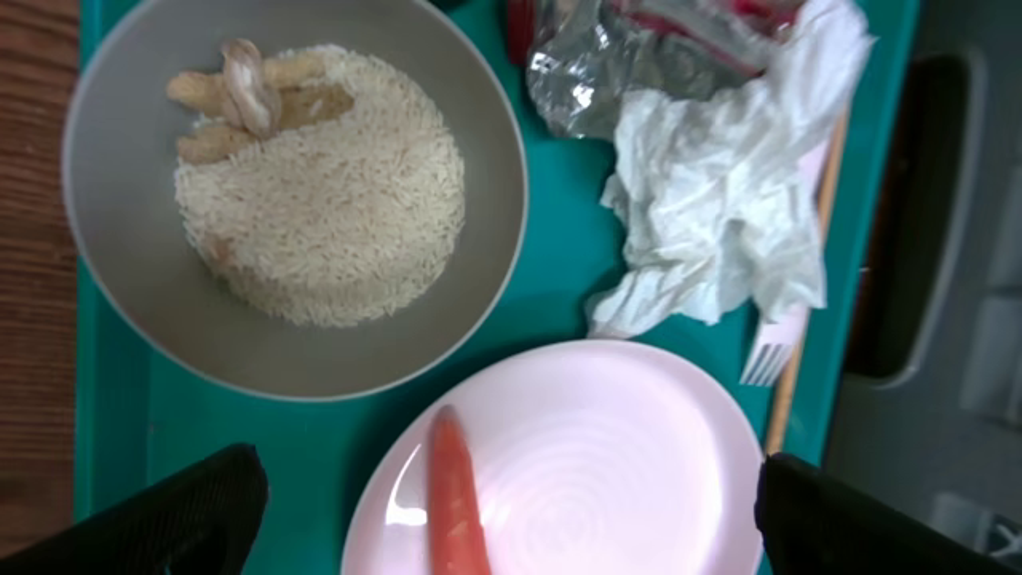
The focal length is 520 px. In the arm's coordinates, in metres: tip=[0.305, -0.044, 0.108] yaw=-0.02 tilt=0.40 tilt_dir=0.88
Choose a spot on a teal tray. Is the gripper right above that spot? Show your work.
Teal tray: pixel (157, 417)
Spot straight below the gripper: (452, 365)
Offset right in the image: about -0.100 m
Offset up in the image: about -0.027 m
Image right, in the arm's axes = (cos(yaw), sin(yaw)) = (cos(-0.02), sin(-0.02)) = (1.000, -0.020)
Image up, in the arm's axes = (-sin(yaw), cos(yaw)) = (0.020, 1.000)
Move = offset right * image right + offset up * image up = -0.100 * (1.000, -0.020) + (-0.027) * (0.020, 1.000) = (-0.101, -0.025) m
New position = tip + move = (0.305, -0.044) + (-0.101, -0.025) = (0.204, -0.069) m
Length of the move = sqrt((-0.101)^2 + (-0.025)^2) = 0.104 m
Lined up (within 0.02 m)? 0.104 >= 0.02, so no
